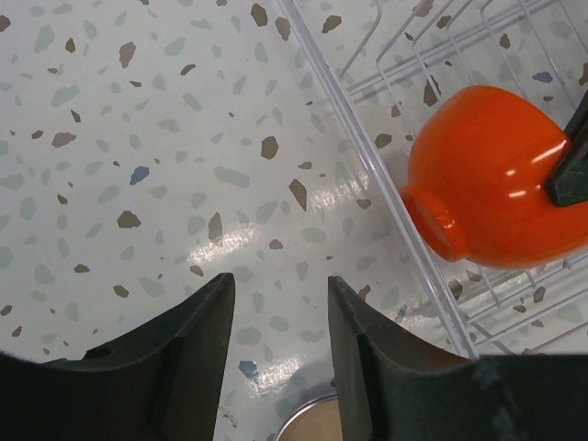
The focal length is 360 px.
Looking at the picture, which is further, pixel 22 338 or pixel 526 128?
pixel 22 338

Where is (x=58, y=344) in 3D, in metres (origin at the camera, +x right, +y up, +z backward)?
(-0.199, -0.100, -0.292)

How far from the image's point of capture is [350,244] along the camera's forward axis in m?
0.289

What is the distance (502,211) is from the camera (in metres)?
0.165

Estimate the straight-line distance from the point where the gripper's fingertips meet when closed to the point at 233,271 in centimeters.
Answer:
15.0

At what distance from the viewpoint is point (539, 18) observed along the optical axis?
291 millimetres

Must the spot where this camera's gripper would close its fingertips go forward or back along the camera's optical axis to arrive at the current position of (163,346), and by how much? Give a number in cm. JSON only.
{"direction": "back", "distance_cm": 7.2}

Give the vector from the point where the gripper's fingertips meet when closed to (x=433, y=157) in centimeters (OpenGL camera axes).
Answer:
(7.8, 5.9, -3.9)

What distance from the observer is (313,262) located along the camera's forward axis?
0.949 ft

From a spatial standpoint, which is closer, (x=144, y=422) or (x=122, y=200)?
(x=144, y=422)

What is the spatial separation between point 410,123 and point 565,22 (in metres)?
0.152

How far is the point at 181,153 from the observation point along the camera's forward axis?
0.295m

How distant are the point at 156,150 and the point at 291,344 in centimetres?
19.3

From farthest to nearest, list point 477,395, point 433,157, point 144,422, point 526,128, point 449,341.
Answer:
point 449,341
point 433,157
point 526,128
point 144,422
point 477,395

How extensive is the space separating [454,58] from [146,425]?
326 millimetres

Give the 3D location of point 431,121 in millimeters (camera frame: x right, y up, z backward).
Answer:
(74, 57, -200)

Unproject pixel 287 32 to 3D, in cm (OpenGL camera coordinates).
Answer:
(-1.1, 15.9, -29.6)

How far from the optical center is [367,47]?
0.964ft

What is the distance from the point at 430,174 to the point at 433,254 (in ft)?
0.381

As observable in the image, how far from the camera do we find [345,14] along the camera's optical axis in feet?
0.969

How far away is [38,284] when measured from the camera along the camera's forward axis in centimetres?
29.4

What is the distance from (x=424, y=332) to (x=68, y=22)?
39.3 cm

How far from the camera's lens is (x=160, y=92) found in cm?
29.7

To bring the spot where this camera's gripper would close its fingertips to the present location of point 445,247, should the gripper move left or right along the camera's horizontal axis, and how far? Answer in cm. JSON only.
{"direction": "right", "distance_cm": 9.0}

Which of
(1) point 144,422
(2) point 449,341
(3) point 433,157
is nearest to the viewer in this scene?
(1) point 144,422

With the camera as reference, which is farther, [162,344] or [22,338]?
[22,338]

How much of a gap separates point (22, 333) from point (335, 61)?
343mm
